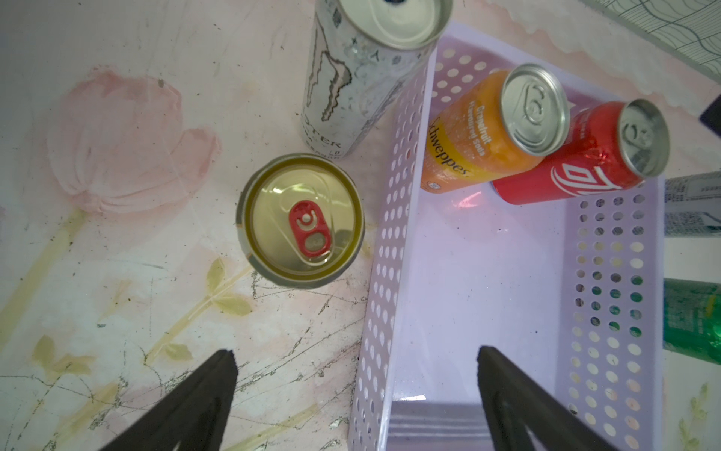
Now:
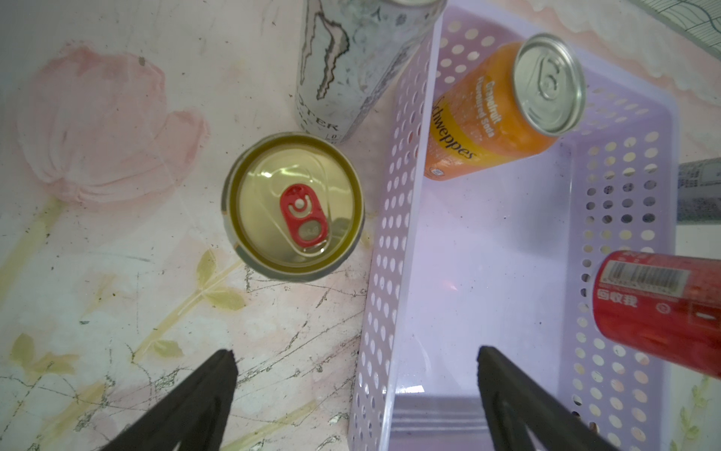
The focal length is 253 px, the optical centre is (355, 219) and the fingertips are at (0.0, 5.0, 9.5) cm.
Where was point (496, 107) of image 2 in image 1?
[486, 129]
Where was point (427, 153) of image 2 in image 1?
[423, 169]
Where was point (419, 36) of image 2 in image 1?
[413, 71]
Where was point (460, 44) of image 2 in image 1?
[455, 68]
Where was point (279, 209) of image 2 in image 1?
[288, 222]
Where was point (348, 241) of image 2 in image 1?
[350, 251]
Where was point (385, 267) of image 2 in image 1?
[384, 276]
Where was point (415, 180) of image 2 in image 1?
[411, 194]
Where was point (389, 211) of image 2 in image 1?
[388, 222]
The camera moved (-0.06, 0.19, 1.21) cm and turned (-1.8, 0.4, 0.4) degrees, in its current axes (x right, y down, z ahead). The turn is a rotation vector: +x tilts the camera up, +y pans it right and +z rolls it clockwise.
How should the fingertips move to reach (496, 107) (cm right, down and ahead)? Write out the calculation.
Match in image 1: (486, 129)
Lens distortion: small
With the camera's turn undone = (486, 129) rotated by (1.8, -0.4, -0.4) degrees = (485, 119)
Parallax in y = 119 - 107 = 12 px
Pixels from centre = 119 - 219 = -100 px
Depth = (focal length * move down - pixels from centre * move ahead) / parallax = (253 * 0.19 - (-100) * 1.21) / 12 = (48.07 - (-121)) / 12 = 169.07 / 12 = 14.1 cm
Right of the camera ≈ 7.9 cm
Down from the camera ≈ -5.9 cm
Offset = (right, down, depth) - fingertips = (7.9, -5.9, 14.1) - (0.0, 5.0, 9.5) = (7.9, -10.9, 4.6) cm
Between the fingers? no
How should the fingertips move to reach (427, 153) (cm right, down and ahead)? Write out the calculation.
Match in image 1: (423, 169)
Lens distortion: small
With the camera's turn undone = (423, 169) rotated by (1.8, -0.4, -0.4) degrees = (421, 160)
Parallax in y = 160 - 153 = 7 px, too small to triangulate
Estimated depth ≈ 21.2 cm
Right of the camera ≈ 6.0 cm
Down from the camera ≈ -5.2 cm
Offset = (right, down, depth) - fingertips = (6.0, -5.2, 21.2) - (0.0, 5.0, 9.5) = (6.0, -10.2, 11.7) cm
Between the fingers? no
